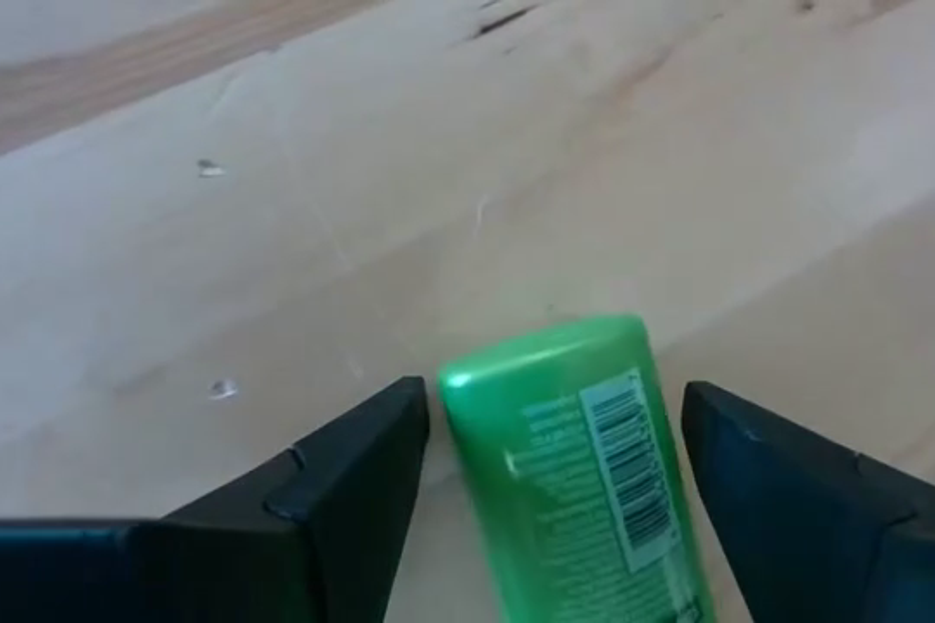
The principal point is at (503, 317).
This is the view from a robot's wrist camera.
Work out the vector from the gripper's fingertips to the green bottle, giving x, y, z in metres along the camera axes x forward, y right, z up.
[-0.026, -0.002, 0.006]

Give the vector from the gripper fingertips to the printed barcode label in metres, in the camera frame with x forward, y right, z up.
[-0.024, 0.007, 0.005]

